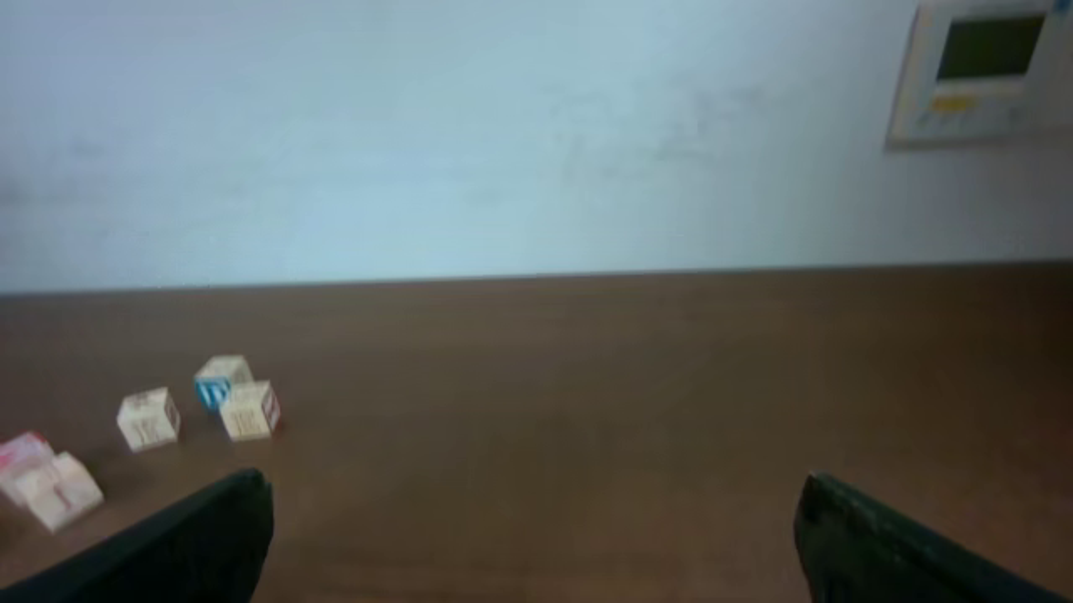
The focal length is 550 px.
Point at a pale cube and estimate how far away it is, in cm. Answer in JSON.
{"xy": [146, 419], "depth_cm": 40.6}
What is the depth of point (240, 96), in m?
0.582
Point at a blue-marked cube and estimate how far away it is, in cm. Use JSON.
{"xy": [225, 371], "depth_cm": 45.0}
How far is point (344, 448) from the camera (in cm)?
40.5
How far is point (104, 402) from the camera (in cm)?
47.4
